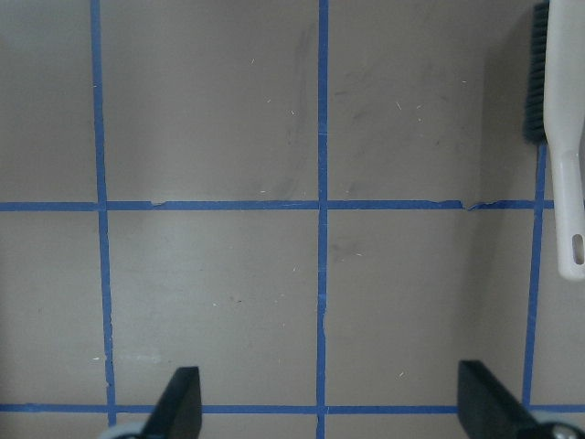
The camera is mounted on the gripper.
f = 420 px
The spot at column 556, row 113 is 5.5 cm above the tabletop.
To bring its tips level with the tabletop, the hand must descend 31.4 cm.
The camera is 46.6 cm above the tabletop.
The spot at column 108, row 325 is 0.0 cm above the tabletop.
